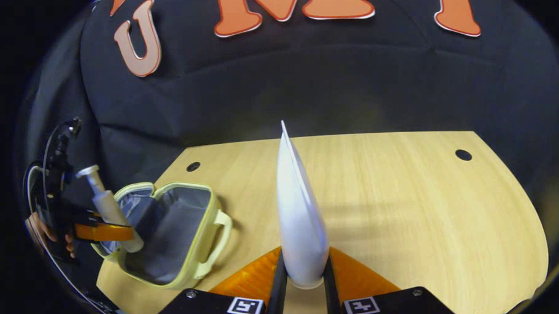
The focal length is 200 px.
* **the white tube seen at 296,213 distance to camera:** 101 mm
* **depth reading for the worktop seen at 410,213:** 307 mm
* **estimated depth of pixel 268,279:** 93 mm
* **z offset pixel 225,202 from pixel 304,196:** 359 mm
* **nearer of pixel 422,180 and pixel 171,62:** pixel 422,180
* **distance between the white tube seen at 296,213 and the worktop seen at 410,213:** 330 mm
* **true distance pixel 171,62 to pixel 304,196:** 578 mm
